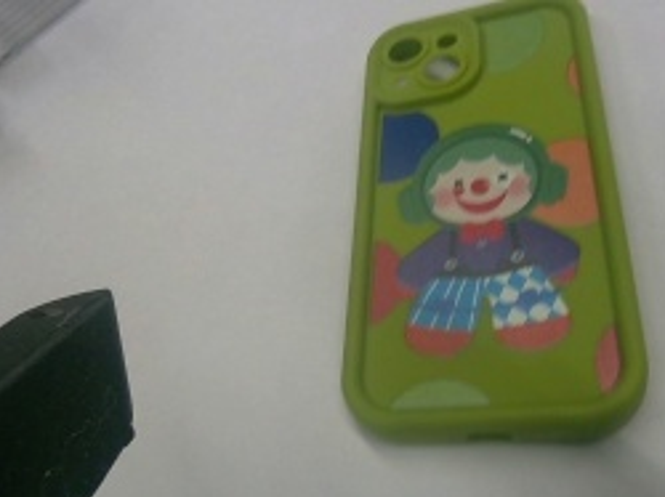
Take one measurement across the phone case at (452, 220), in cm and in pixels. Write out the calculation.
Actual size ≈ 7.4 cm
Opposite edges: (357, 220), (621, 220)
Size in the image = 621 − 357 = 264 px
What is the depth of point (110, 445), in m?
0.082
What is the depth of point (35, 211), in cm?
24.8
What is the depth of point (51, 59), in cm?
30.2
